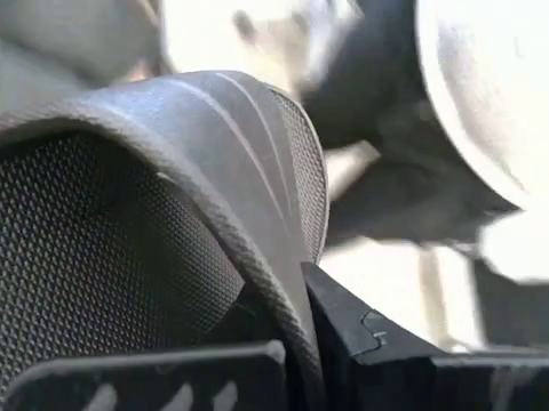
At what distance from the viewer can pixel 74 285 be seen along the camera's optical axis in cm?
12.1

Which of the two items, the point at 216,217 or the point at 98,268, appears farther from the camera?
the point at 98,268

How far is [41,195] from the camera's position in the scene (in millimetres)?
109

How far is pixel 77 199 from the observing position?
0.392 ft

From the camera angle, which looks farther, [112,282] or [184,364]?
[112,282]

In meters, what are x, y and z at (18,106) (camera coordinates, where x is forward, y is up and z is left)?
(0.272, 0.075, 0.195)

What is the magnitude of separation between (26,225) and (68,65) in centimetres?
26.1

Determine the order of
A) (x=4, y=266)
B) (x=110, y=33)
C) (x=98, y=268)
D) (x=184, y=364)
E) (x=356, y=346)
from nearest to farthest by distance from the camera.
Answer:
(x=184, y=364), (x=356, y=346), (x=4, y=266), (x=98, y=268), (x=110, y=33)

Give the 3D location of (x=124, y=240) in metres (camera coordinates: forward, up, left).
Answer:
(0.138, -0.013, 0.057)

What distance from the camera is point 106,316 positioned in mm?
128

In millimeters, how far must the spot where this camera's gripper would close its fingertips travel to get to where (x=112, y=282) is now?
69

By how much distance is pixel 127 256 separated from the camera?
138mm

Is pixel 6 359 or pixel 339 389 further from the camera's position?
pixel 6 359

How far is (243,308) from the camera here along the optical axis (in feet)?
0.24

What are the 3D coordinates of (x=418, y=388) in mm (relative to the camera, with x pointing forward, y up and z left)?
(41, -20, -16)

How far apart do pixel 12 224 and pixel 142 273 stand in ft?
0.17

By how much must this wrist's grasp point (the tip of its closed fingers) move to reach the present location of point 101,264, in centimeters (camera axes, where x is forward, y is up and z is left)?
(2.0, -0.1, 6.7)

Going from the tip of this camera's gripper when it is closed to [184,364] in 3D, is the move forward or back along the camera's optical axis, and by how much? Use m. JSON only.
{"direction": "back", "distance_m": 0.075}

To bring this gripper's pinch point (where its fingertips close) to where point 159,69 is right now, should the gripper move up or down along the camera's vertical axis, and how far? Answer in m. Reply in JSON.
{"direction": "up", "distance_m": 0.162}

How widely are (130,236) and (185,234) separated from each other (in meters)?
0.02

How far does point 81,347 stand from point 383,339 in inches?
4.07

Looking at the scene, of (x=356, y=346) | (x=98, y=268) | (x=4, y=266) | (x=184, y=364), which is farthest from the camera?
(x=98, y=268)

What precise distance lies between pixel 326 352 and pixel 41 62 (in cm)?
33.3

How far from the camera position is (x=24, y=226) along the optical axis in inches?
4.19

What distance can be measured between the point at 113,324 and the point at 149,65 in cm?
31.1

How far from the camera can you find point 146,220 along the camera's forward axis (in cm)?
14.5

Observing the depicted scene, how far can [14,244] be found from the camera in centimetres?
10.4
